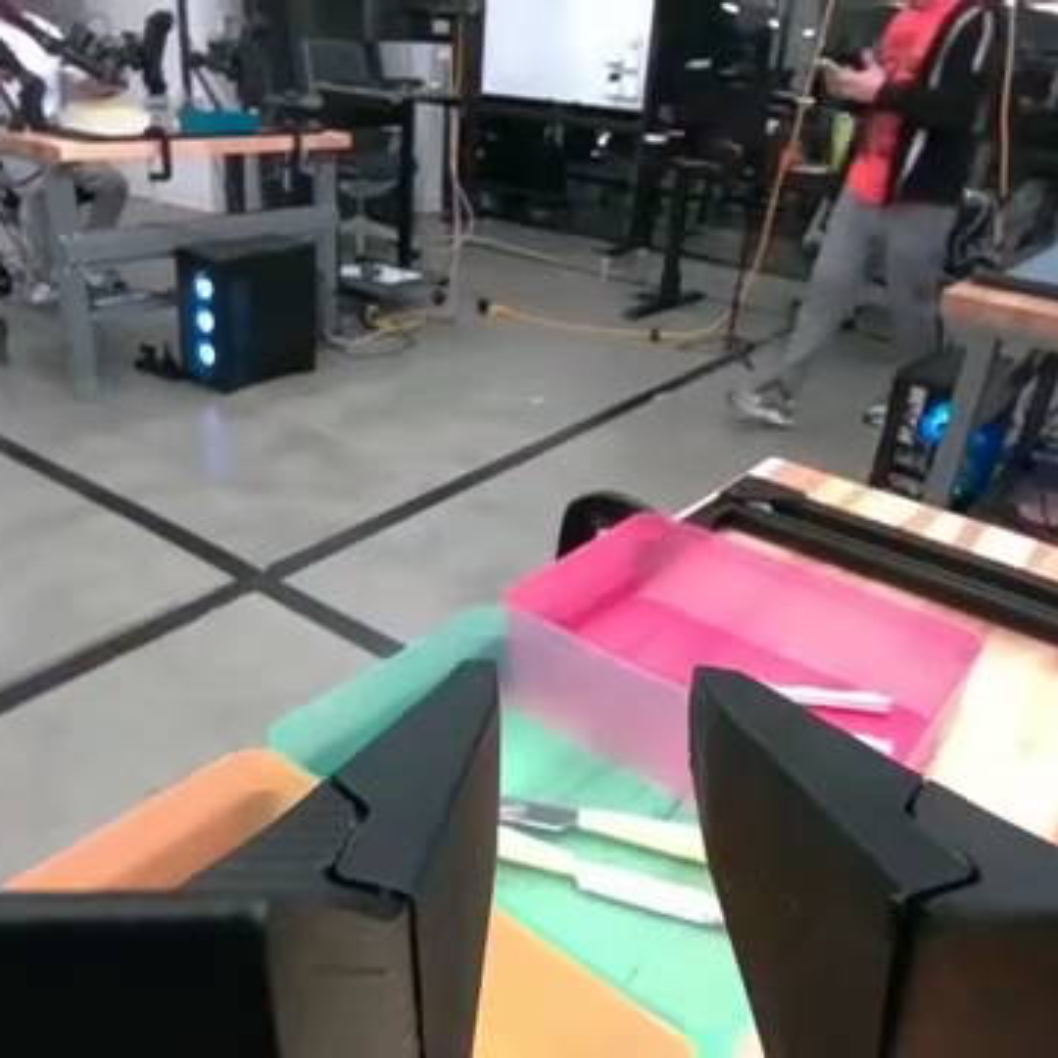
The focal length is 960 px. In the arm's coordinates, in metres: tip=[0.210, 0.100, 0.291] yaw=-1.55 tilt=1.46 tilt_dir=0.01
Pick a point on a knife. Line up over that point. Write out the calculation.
Knife: pixel (645, 833)
Where the gripper would land: below the picture
Error right in the picture ≈ 0.086 m
Error up in the picture ≈ 0.287 m
Picture right, in the arm's axes = (cos(yaw), sin(yaw)) = (cos(-1.55), sin(-1.55)) = (0.021, -1.000)
Picture up, in the arm's axes = (-sin(yaw), cos(yaw)) = (1.000, 0.021)
Move = error right × picture right + error up × picture up = 0.086 × (0.021, -1.000) + 0.287 × (1.000, 0.021) = (0.289, -0.080) m
Goal = tip + move = (0.210, 0.100) + (0.289, -0.080) = (0.499, 0.020) m
Distance to move = √(0.289² + (-0.080)²) = 0.300 m
Lined up before the move (within 0.02 m)? 0.300 ≥ 0.02, so no
